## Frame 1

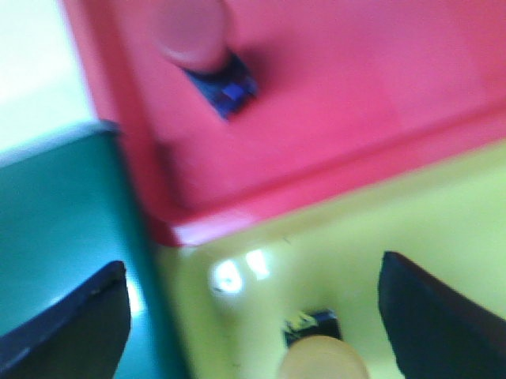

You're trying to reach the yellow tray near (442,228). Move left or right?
Right.
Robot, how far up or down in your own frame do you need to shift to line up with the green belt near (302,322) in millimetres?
80 mm down.
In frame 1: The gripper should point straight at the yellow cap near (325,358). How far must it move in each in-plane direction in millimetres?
27 mm to the right, 48 mm down.
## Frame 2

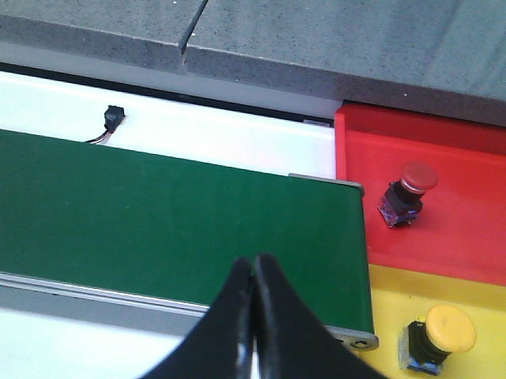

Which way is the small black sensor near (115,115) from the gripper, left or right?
Left.
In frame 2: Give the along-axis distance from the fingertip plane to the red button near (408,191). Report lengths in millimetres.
268 mm.
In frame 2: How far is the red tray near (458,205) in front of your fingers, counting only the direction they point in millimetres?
326 mm.
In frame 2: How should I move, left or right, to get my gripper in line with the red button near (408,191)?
Right.
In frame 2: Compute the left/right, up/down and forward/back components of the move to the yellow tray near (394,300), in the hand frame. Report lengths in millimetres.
138 mm to the right, 170 mm down, 213 mm forward.
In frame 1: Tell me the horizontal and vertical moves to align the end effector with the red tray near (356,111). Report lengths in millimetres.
63 mm to the right, 28 mm up.
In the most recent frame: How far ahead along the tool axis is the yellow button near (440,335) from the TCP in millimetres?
129 mm.
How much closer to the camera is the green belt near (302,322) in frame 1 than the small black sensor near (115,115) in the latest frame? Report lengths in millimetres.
282 mm.
